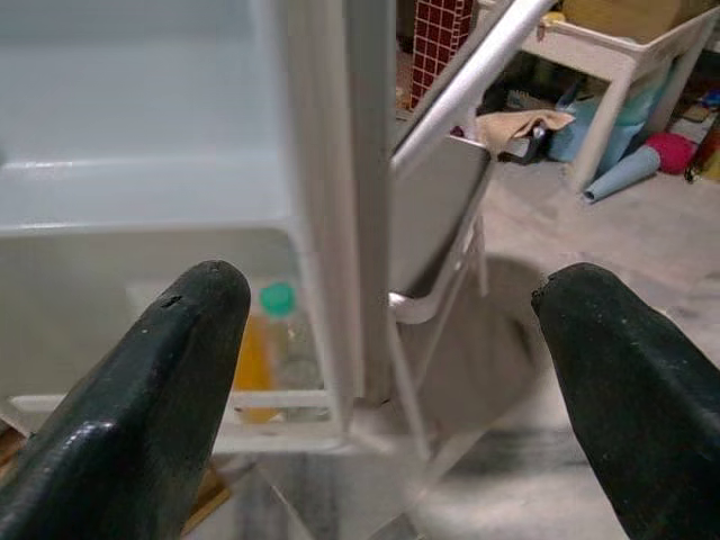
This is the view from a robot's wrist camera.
Tell me whether pixel column 680, row 366 is closer to the camera than pixel column 527, row 232.

yes

How far is pixel column 71, row 338 from where the picture was taken? Answer in a sentence.

From where the picture was taken, pixel column 71, row 338 is about 44.3 centimeters away.

Work out how far pixel column 71, row 338 is from pixel column 527, row 232. Answer in a sentence.

Measured point to point, pixel column 71, row 338 and pixel column 527, row 232 are 101.8 centimeters apart.

When you look at this photo, can you tell me which of the two, pixel column 529, row 141 or pixel column 467, row 151, is positioned farther away from the camera that took it? Answer in a sentence.

Depth comparison of pixel column 529, row 141 and pixel column 467, row 151: the farther is pixel column 529, row 141.

